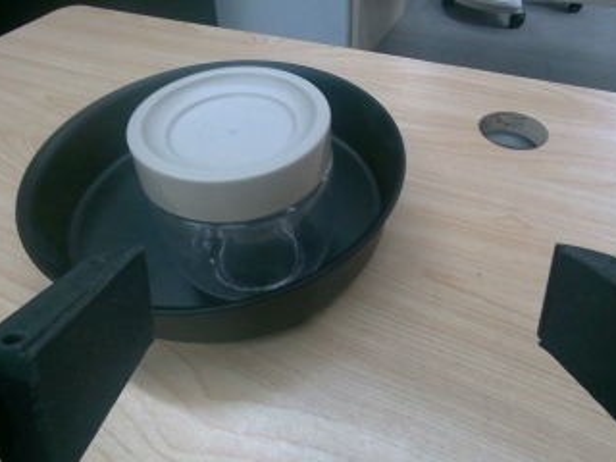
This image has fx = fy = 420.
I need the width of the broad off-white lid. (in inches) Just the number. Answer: 2.8
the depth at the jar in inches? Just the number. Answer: 5.4
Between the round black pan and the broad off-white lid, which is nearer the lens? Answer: broad off-white lid
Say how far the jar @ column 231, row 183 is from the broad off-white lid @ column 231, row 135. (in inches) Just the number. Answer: 1.4
